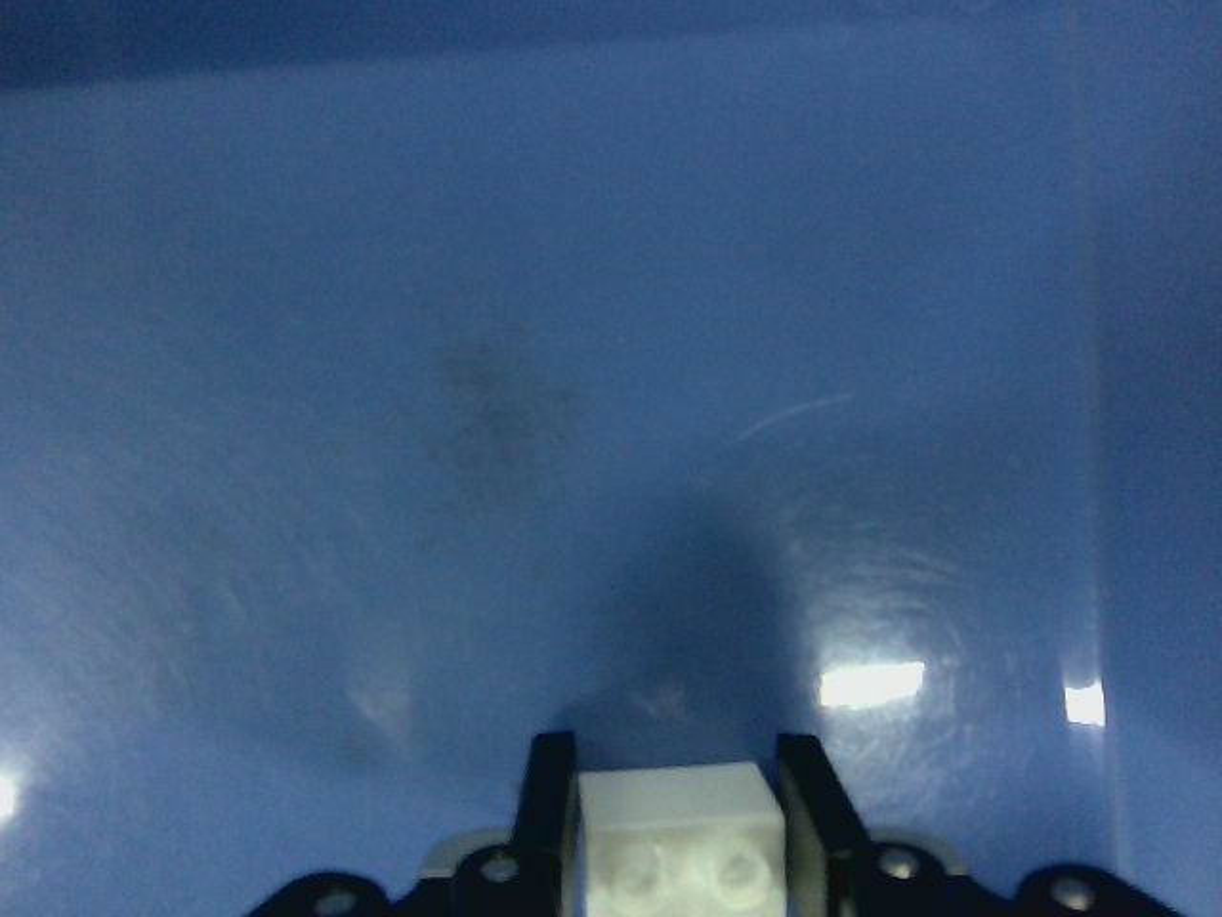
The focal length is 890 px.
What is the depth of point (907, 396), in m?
0.159
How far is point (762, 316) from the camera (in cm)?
15.6
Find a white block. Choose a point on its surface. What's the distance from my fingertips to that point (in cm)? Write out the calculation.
Where the fingertips would meet: at (684, 779), depth ≈ 16.0 cm
White block: at (684, 841), depth ≈ 14.0 cm
Ahead = object depth - fingertip depth = 14.0 - 16.0 = -2.0 cm
Right of the fingertips ≈ -0.2 cm
Down from the fingertips ≈ 0.2 cm
Straight-line distance = sqrt(ahead^2 + right^2 + down^2) = sqrt((-2.0)^2 + (-0.2)^2 + 0.2^2) = 2.0 cm
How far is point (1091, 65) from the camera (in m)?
0.153
